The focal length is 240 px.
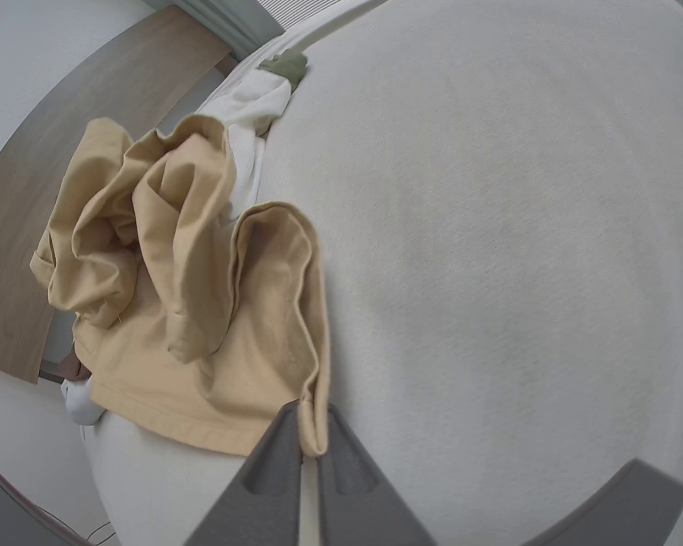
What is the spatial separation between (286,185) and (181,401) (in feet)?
0.47

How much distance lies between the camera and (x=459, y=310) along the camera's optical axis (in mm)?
70

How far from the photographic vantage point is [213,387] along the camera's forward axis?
0.10 m

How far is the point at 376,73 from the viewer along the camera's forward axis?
6.04 inches

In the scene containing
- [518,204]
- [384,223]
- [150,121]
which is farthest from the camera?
[150,121]

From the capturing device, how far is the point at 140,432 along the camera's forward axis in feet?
0.40

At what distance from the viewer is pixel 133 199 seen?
0.10 metres

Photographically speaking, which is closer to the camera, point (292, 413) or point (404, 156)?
point (292, 413)

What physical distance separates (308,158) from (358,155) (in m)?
0.04

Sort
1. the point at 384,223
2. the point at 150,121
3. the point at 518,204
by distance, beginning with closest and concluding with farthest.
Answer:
the point at 518,204 → the point at 384,223 → the point at 150,121

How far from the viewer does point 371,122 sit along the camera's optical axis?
0.13 meters

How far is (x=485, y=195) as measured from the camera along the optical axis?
0.261 feet

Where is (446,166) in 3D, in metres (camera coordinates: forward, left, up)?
(0.093, -0.045, 0.045)

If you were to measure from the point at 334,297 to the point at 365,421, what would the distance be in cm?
4.7

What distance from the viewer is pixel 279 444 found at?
61 mm

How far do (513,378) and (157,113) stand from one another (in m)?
1.03

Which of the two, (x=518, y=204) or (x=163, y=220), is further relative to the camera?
(x=163, y=220)

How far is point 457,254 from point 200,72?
1.18m

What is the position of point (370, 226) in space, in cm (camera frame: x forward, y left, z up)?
(10.0, -1.3, 1.9)

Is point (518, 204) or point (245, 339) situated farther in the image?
point (245, 339)

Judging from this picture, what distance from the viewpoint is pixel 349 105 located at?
5.87 inches

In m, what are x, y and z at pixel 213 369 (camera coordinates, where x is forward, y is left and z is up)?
(0.100, 0.062, -0.048)

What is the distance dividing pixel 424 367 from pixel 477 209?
0.06 m
